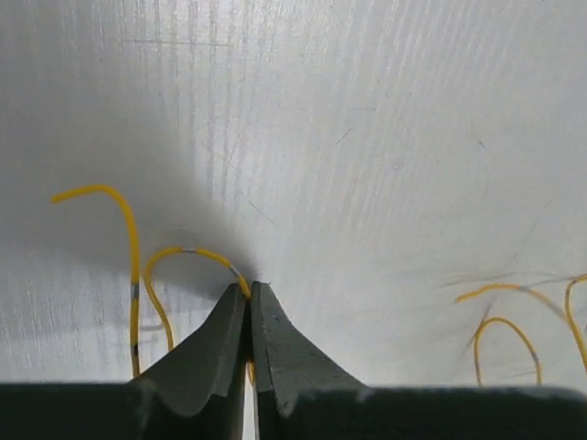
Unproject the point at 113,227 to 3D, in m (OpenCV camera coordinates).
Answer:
(-0.044, 0.002, 0.119)

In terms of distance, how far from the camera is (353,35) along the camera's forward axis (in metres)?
0.121

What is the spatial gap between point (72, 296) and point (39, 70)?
5.7 cm

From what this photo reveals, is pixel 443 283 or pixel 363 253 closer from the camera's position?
pixel 363 253

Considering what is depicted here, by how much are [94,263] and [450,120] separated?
10.4 centimetres

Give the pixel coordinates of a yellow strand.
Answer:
[134,255]

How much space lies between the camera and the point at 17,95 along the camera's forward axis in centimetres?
9.6

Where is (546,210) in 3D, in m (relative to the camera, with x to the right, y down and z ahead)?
(0.088, -0.003, 0.187)

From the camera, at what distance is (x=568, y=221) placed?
19.6 centimetres

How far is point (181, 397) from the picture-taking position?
6.7 centimetres

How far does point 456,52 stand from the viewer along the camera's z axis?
0.136m

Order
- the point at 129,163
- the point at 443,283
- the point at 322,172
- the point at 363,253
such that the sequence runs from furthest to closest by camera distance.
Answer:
the point at 443,283
the point at 363,253
the point at 322,172
the point at 129,163

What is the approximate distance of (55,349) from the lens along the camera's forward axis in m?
0.129

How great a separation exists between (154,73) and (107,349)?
0.078 m

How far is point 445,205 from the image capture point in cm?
16.4

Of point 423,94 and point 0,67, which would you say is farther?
point 423,94

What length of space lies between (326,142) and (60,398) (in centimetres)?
11.0

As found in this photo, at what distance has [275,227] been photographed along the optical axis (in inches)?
5.51
